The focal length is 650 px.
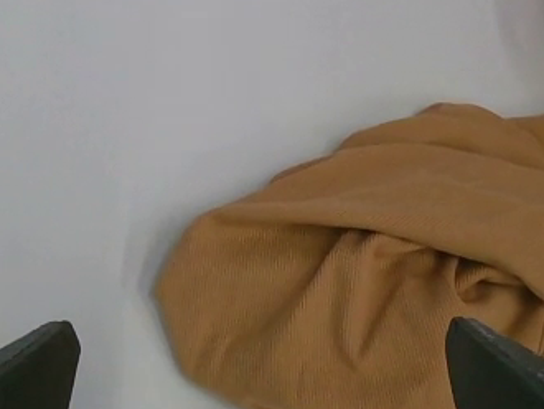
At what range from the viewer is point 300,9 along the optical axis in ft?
1.340

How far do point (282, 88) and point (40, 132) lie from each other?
0.133 metres

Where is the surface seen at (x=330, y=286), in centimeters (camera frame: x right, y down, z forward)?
(2.3, 3.5, 28.7)

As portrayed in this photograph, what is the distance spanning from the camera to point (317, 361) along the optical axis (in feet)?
0.920

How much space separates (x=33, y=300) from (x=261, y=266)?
101 millimetres

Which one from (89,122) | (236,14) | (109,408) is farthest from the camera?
(236,14)

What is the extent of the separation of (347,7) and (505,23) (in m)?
0.116

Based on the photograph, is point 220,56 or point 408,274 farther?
point 220,56

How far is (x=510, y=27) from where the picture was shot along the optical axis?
458mm

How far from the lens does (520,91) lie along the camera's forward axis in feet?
1.421

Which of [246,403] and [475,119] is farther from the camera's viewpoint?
[475,119]

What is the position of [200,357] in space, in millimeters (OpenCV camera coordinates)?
(-33, 66, 286)

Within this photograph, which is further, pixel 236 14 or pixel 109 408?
pixel 236 14

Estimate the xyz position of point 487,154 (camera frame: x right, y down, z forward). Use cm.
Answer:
(12.0, -2.9, 38.4)

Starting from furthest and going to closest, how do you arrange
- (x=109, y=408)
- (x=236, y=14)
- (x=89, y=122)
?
(x=236, y=14) > (x=89, y=122) > (x=109, y=408)

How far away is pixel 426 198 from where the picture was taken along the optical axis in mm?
308

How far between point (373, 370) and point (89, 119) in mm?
183

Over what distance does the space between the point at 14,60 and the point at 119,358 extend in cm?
16.0

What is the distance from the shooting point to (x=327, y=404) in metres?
0.278

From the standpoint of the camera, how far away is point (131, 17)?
368 mm

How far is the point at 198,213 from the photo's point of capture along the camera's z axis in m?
0.327

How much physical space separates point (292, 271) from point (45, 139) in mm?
135

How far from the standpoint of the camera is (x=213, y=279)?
0.297m
